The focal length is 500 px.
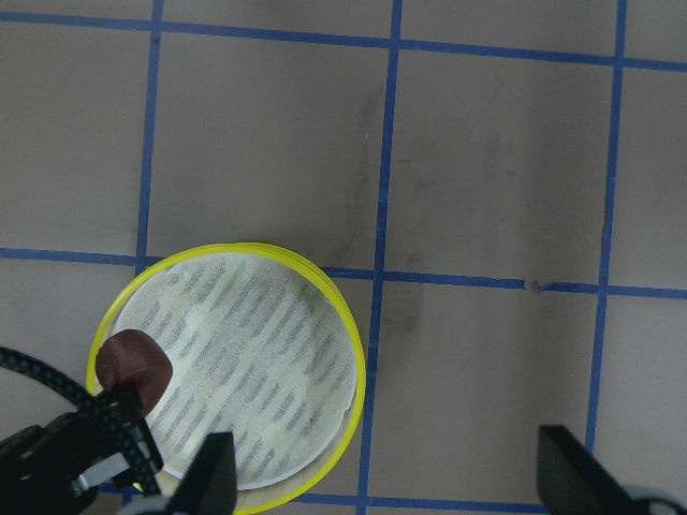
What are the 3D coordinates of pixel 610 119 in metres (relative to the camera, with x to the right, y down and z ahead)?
(0.274, -0.142, 0.521)

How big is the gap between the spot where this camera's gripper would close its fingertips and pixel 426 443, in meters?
0.398

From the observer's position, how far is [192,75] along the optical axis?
1.659ft

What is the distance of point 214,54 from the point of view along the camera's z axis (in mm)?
506

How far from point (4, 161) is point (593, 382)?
2.144 feet

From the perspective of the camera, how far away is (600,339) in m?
0.527

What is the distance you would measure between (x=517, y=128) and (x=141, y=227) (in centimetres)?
40.4

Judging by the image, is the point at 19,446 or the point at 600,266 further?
the point at 600,266

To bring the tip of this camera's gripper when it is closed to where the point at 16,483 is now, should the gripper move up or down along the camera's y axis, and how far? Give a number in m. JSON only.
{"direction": "down", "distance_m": 0.048}

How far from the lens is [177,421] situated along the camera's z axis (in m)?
0.434

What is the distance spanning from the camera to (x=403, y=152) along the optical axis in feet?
1.690

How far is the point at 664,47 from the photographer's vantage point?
20.51 inches

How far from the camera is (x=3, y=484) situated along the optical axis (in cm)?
22.8

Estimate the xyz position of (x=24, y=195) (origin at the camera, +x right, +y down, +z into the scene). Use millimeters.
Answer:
(-332, -60, 504)

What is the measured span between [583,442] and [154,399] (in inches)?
17.35

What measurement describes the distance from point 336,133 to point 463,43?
0.162m

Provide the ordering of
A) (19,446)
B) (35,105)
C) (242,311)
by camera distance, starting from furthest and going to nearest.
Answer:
(35,105), (242,311), (19,446)

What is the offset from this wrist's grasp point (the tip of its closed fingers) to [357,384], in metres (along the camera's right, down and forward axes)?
(-0.004, 0.048, 0.250)

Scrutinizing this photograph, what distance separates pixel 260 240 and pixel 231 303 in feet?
0.329

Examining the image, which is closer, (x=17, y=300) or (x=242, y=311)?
(x=242, y=311)

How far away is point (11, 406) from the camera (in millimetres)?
510

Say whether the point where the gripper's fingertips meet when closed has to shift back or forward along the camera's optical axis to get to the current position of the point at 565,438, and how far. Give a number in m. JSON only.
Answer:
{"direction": "back", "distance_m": 0.025}

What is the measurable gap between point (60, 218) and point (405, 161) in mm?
358

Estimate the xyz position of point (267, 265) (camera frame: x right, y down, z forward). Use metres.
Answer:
(-0.071, 0.010, 0.426)

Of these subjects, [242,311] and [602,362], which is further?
[602,362]

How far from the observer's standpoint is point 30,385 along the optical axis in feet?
1.672

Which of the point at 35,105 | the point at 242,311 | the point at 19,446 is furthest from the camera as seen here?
the point at 35,105
